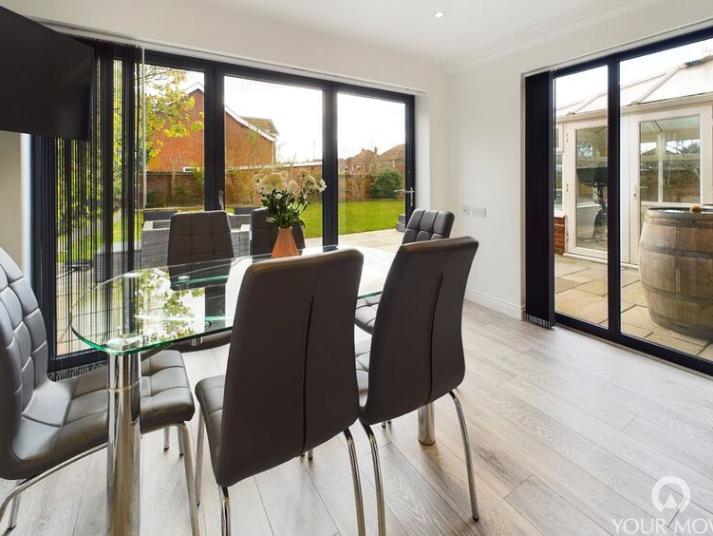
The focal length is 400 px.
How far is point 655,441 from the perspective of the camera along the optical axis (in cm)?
198

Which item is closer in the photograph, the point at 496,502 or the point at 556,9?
the point at 496,502

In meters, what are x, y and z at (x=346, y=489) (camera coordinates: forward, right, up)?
(1.68, -0.04, -0.93)

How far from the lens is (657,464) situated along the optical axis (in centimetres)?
181

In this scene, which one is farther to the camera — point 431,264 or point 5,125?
point 5,125

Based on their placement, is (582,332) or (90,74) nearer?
(90,74)

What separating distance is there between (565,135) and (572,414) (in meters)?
2.45

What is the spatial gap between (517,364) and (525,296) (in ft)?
3.83

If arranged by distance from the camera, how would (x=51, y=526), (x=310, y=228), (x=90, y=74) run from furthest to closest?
(x=310, y=228) > (x=90, y=74) > (x=51, y=526)

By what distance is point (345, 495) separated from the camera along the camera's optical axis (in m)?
1.65

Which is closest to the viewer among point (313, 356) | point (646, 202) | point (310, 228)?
point (313, 356)

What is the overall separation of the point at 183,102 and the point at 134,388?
8.83 ft

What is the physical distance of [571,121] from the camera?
3483 millimetres

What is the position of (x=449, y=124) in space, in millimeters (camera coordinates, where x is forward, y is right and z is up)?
(4471, 1031, 1593)

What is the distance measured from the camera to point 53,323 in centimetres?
259

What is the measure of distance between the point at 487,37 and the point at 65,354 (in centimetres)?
424

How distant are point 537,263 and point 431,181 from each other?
1.42m

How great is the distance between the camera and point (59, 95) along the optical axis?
224cm

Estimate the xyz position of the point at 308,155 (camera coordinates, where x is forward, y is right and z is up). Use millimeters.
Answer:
(3832, -462, 1073)

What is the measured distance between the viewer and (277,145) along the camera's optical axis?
3.66 meters

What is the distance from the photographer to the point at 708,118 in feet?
8.74

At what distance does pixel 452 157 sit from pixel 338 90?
144cm

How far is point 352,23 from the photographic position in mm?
3289
